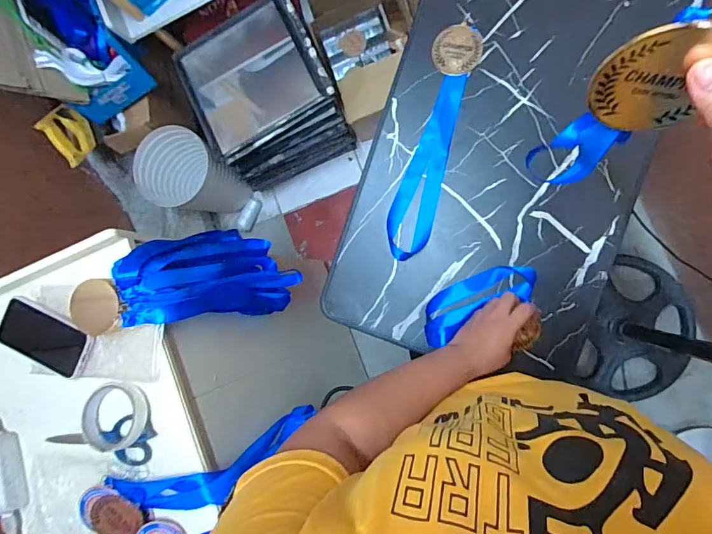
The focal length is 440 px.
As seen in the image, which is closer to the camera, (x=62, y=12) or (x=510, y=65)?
(x=510, y=65)

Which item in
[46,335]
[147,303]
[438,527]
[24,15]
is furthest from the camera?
[24,15]

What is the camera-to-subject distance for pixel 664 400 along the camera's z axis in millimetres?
1260

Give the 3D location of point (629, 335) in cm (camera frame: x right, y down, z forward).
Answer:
(78.7, 19.8, 120.7)

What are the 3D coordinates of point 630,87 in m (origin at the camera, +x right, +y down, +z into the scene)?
(0.150, -0.098, 0.228)

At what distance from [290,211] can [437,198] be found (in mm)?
942

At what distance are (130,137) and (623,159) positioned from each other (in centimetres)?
126.2

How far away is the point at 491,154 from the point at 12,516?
33.71 inches

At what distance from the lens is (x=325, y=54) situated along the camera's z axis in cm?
134.6

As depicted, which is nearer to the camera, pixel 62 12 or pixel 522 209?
pixel 522 209

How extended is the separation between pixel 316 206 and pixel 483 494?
1.256 m

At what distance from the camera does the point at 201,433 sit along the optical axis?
661 mm

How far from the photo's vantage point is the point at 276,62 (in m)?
1.616

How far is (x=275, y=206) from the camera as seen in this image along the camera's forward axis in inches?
60.44

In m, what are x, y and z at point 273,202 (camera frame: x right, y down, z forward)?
(-0.273, -0.218, 1.524)

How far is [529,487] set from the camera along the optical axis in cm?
26.4

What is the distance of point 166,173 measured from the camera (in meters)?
1.310

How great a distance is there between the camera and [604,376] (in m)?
1.238

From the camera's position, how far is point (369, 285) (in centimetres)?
70.7

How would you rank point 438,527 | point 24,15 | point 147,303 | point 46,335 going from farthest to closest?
point 24,15 → point 46,335 → point 147,303 → point 438,527

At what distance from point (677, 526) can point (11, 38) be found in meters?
1.628

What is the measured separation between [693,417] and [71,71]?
6.356ft

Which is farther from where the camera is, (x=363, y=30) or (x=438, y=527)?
(x=363, y=30)
